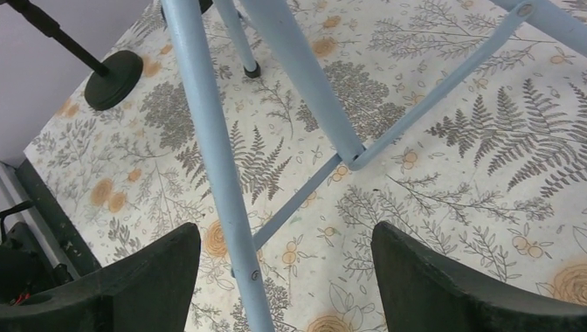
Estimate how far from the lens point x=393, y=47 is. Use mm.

approximately 392 mm

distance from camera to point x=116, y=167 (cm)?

approximately 49.5 cm

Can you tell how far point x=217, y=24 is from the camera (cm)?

approximately 55.7 cm

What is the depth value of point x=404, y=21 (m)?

approximately 0.403 m

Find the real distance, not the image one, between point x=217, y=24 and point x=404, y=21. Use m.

approximately 0.280 m

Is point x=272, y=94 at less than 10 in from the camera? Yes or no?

no

